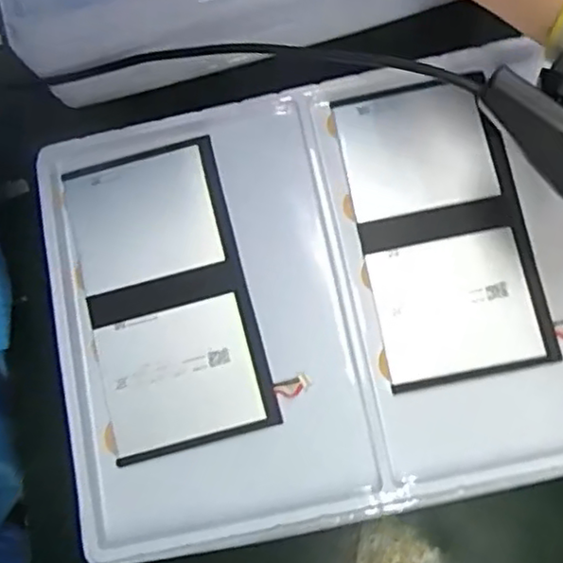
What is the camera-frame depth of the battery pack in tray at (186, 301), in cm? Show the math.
Opposite edges: (125, 158), (198, 444)
Actual size across the line of sight ~ 16.9 cm
Size in pixels = sqrt((198 - 125)**2 + (444 - 158)**2) = 295 px
Focal length ~ 660 px
Depth = focal length * actual size / size in pixels = 660 * 16.9 / 295 = 37.8 cm
